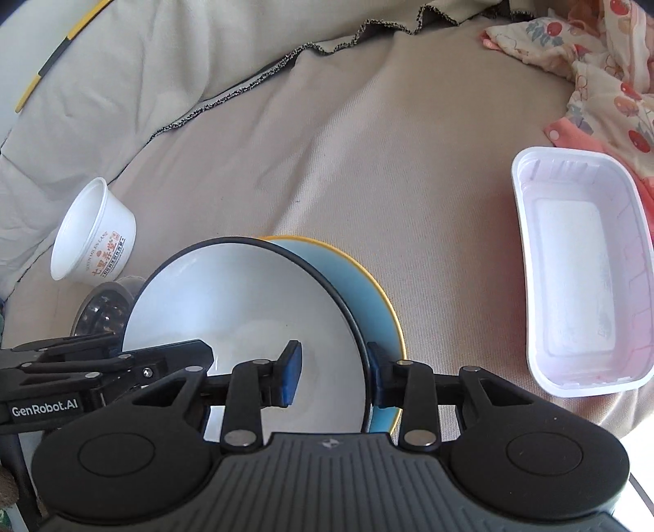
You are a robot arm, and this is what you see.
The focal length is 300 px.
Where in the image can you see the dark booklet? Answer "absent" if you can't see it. absent
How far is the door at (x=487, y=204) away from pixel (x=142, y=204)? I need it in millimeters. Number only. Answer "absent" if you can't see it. absent
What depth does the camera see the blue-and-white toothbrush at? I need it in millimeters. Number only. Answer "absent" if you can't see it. absent
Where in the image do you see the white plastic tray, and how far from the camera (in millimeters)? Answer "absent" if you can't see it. (x=580, y=310), 165 mm
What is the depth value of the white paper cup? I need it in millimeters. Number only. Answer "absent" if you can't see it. 262
